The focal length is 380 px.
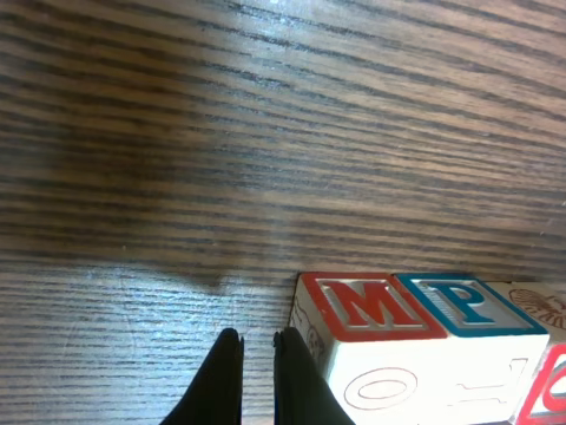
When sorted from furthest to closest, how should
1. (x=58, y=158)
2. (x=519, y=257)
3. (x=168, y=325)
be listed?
(x=519, y=257) > (x=168, y=325) > (x=58, y=158)

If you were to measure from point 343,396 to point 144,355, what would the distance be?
0.058 m

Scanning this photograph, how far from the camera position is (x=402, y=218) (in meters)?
0.114

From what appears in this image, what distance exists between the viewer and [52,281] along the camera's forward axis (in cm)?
9.3

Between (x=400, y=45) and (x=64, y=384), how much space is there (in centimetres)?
12.9

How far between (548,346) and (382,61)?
0.282 ft

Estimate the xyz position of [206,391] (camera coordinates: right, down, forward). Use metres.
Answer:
(-0.013, 0.030, 0.062)

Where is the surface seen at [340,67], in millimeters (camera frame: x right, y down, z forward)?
(14, -35, 93)

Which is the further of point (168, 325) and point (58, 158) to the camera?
point (168, 325)

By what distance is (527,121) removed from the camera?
11.3cm

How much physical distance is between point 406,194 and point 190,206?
6.0 cm

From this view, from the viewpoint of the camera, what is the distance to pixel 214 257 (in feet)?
0.338

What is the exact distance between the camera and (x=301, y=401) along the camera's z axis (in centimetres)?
6.1

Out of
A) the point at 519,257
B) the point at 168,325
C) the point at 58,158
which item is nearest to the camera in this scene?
the point at 58,158

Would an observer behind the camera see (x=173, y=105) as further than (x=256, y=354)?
No

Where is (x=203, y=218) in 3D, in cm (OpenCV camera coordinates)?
(-2.1, 0.2, 9.8)

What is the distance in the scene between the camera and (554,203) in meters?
0.127

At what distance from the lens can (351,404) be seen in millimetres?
93

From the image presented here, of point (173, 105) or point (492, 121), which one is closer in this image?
point (173, 105)

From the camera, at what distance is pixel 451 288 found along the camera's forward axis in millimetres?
119

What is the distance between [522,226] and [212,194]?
100 millimetres

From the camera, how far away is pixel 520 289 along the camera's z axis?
12.8 cm
